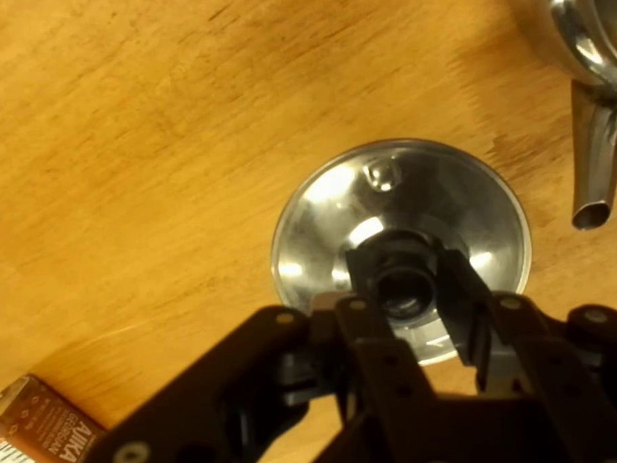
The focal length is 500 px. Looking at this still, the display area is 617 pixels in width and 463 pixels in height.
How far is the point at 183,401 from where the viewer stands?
91 mm

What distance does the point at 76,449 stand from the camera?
34.6 centimetres

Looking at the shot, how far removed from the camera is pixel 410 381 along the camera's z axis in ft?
0.296

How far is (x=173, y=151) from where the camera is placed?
0.254 m

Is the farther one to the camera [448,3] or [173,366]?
[173,366]

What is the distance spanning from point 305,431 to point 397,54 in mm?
255

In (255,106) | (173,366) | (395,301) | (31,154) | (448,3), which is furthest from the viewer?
(173,366)

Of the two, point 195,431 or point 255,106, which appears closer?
point 195,431

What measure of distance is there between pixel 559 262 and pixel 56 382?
32.7 cm

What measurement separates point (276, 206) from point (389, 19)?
0.106 meters

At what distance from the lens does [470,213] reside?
0.173 metres

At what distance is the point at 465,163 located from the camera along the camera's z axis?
0.552 feet

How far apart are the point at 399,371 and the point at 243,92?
6.96 inches

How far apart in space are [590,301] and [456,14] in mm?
175

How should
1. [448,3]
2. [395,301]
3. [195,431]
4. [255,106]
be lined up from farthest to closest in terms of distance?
[255,106] → [448,3] → [395,301] → [195,431]

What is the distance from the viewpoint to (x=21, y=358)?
1.102 feet

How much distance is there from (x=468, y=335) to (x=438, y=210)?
0.048 meters

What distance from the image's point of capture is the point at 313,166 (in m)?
0.252

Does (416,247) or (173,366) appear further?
(173,366)

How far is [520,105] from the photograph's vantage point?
22.8cm

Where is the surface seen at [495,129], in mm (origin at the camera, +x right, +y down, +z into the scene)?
(89, -49, 235)

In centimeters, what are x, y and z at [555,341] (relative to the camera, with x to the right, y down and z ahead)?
(5.1, 2.3, 10.3)

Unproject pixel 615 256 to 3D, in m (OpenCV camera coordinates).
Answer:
(0.163, 0.013, 0.262)
